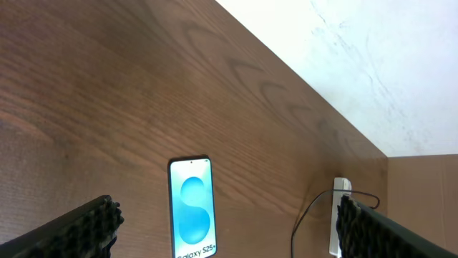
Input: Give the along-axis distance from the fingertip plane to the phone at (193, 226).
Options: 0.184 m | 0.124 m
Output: 0.184 m
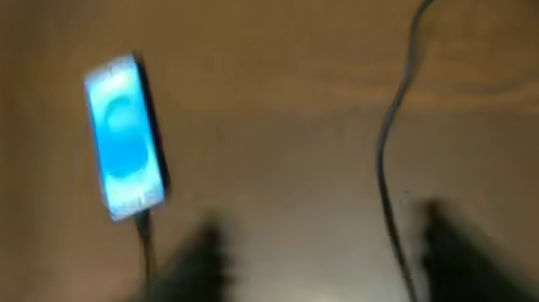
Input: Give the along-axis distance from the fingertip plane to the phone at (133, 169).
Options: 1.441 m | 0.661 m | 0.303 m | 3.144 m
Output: 0.303 m
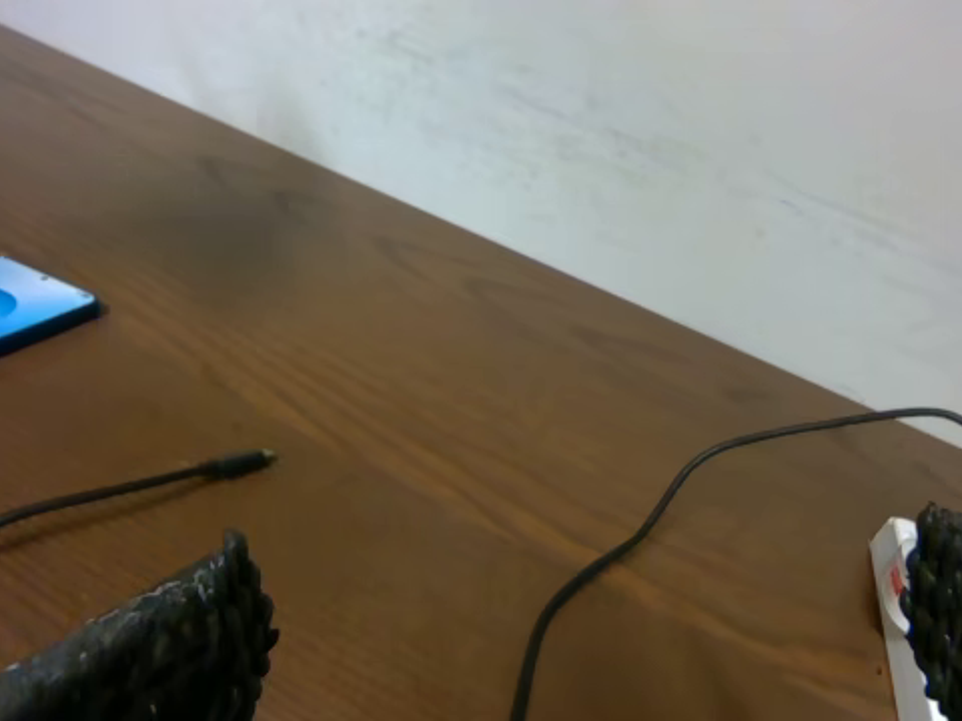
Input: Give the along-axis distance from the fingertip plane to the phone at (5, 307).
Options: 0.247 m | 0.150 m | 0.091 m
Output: 0.247 m
